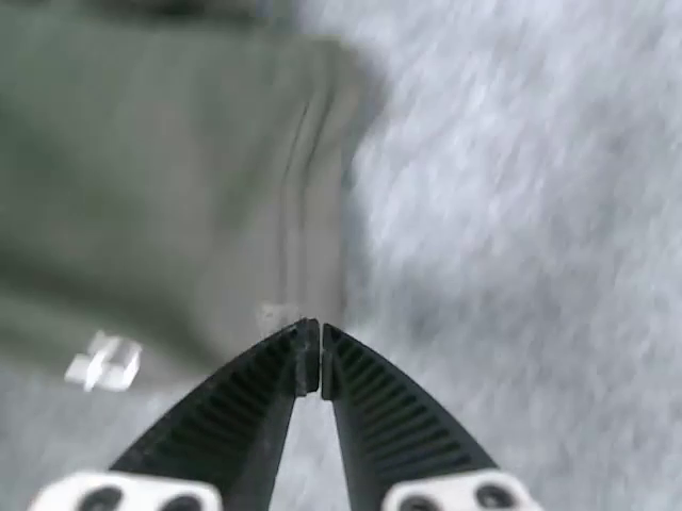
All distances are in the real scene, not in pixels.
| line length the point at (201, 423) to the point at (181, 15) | 11.8 centimetres. |
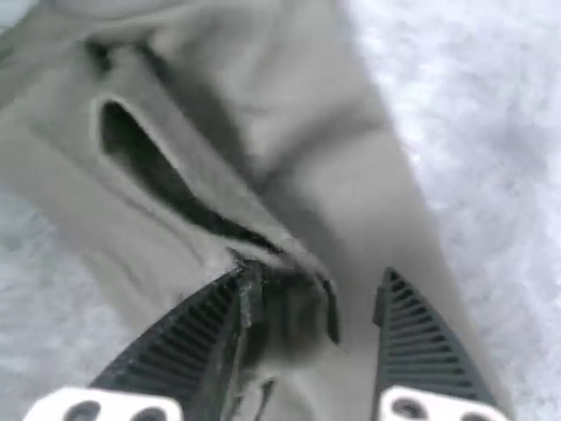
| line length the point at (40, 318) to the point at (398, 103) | 15.9 centimetres. |
